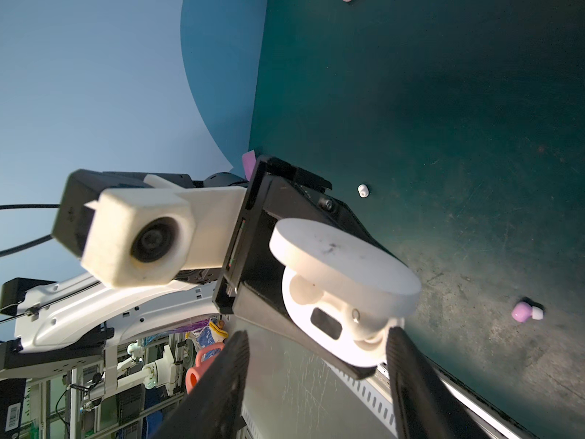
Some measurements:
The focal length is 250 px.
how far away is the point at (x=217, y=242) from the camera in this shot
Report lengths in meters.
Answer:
0.162 m
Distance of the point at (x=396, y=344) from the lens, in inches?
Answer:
3.4 in
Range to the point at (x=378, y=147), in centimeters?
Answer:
40.1 cm
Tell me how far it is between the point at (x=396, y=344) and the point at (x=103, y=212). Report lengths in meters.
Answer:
0.114 m
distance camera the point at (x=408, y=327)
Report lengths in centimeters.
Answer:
37.6 cm
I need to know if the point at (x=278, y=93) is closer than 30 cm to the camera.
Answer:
No
